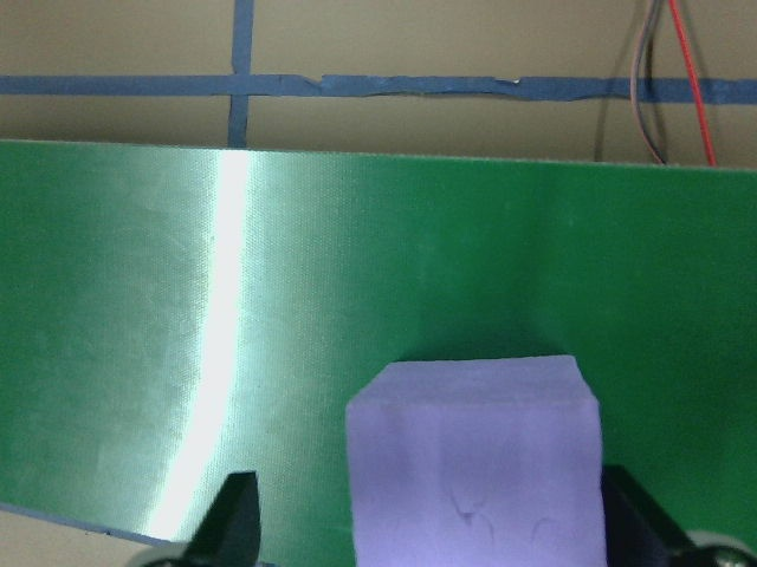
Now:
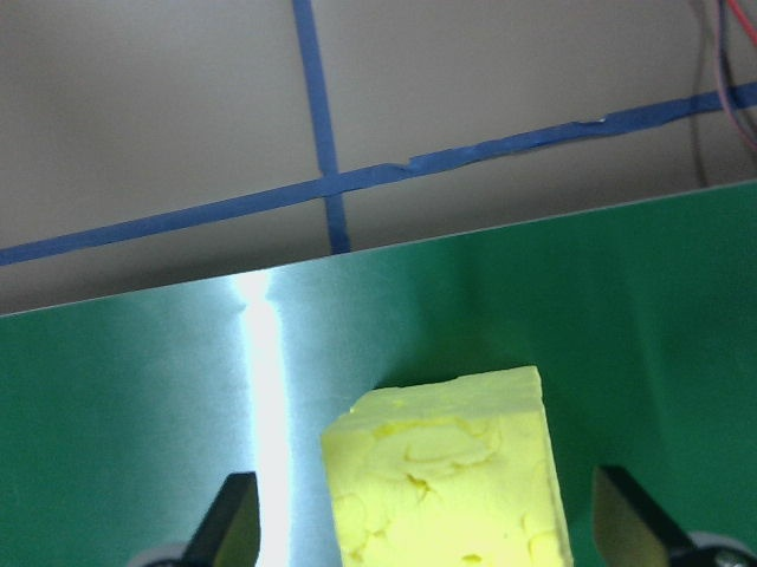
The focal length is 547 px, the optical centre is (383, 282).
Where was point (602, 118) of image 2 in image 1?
[518, 80]
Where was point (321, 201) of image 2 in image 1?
[226, 99]
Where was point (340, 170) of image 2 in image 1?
[251, 71]
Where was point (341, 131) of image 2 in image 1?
[261, 31]
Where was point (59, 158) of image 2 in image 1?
out of view
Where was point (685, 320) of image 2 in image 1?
[504, 287]
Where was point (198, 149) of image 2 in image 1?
[115, 15]
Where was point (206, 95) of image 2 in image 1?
out of view
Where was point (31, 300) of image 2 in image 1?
out of view
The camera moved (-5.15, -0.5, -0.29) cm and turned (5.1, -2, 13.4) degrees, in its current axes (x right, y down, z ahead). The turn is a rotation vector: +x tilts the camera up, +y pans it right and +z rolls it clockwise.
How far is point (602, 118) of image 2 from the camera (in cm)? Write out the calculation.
Same point in image 1: (518, 80)
Lens distortion: small
With the camera's turn undone = (518, 80) rotated by (-5.1, 2, -13.4) degrees = (490, 105)
Disparity in x = 490 - 602 = -112 px
Pixels from centre = 490 - 383 = 107 px
Depth = (focal length * move right - pixels from centre * move ahead) / disparity = (547 * (-5.15) - 107 * (-0.29)) / (-112) = (-2817.05 - (-31.03)) / (-112) = -2786.02 / (-112) = 24.9 cm
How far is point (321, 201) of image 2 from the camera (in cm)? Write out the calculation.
Same point in image 1: (226, 99)
Lens distortion: small
With the camera's turn undone = (226, 99) rotated by (-5.1, 2, -13.4) degrees = (218, 190)
Disparity in x = 218 - 321 = -103 px
Pixels from centre = 218 - 383 = -165 px
Depth = (focal length * move right - pixels from centre * move ahead) / disparity = (547 * (-5.15) - (-165) * (-0.29)) / (-103) = (-2817.05 - 47.85) / (-103) = -2864.9 / (-103) = 27.8 cm
